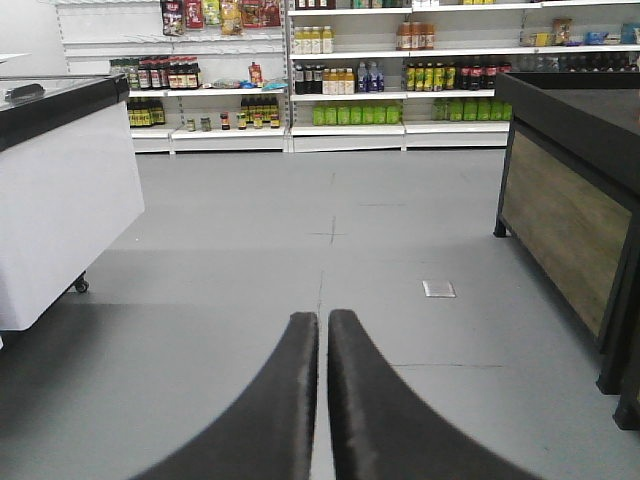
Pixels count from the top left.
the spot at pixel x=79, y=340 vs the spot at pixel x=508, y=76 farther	The spot at pixel x=508, y=76.
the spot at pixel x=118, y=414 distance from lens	1.39 m.
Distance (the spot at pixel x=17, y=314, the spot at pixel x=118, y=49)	3.44 m.
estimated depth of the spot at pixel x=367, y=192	3.04 m.
